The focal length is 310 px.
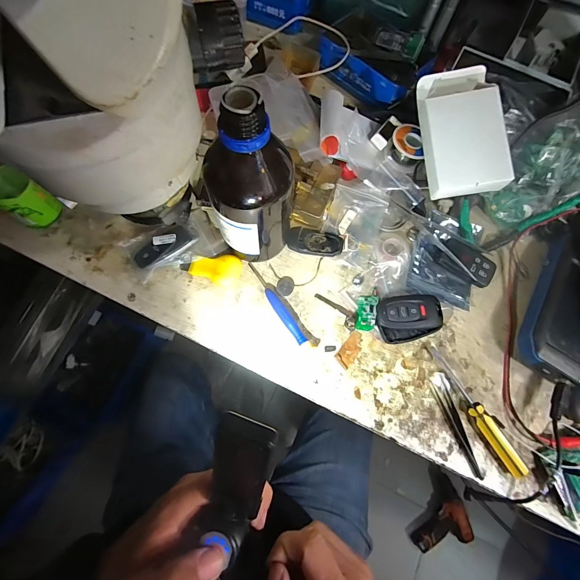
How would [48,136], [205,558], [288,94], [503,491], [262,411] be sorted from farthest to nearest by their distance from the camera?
1. [262,411]
2. [288,94]
3. [503,491]
4. [205,558]
5. [48,136]

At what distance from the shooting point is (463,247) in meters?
0.374

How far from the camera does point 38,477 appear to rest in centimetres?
82.0

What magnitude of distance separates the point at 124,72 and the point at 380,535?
1.198m

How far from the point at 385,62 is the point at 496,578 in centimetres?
130.7

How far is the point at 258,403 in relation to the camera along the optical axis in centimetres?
101.1

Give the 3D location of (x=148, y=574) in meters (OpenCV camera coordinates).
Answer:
(-0.084, 0.168, 0.183)

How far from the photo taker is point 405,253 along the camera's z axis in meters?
0.371

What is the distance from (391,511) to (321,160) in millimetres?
1043

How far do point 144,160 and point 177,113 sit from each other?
0.028m

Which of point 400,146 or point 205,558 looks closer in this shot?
point 205,558

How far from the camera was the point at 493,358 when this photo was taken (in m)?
0.341

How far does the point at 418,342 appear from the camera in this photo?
1.133ft

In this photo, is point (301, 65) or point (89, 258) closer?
point (89, 258)

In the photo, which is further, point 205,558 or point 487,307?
point 487,307

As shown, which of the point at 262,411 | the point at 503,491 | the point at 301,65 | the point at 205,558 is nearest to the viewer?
the point at 205,558

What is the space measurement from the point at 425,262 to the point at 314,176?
0.555 feet

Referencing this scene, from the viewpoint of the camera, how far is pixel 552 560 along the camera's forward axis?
85.0 cm

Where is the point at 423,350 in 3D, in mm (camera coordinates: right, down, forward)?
(147, 67, 343)

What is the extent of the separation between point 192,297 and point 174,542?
21.9 cm

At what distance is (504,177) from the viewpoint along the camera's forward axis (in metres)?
0.343

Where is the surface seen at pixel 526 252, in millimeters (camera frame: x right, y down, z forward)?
(299, -48, 392)

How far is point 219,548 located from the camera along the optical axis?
0.629ft
